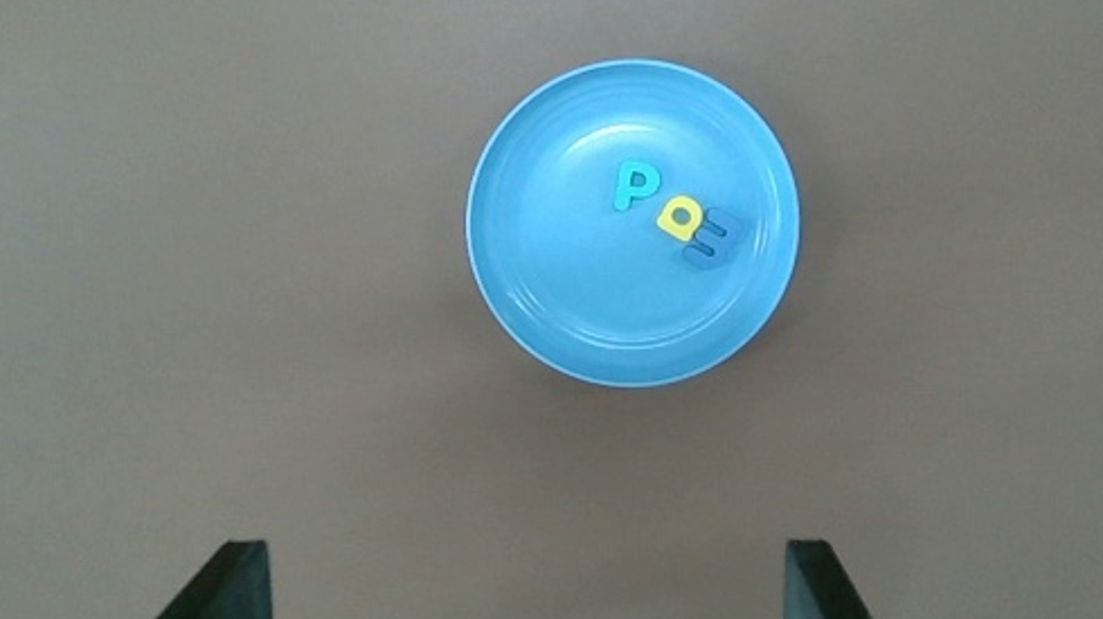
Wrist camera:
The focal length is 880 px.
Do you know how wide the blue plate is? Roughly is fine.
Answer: 20 cm.
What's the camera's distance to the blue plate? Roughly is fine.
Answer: 53 cm.
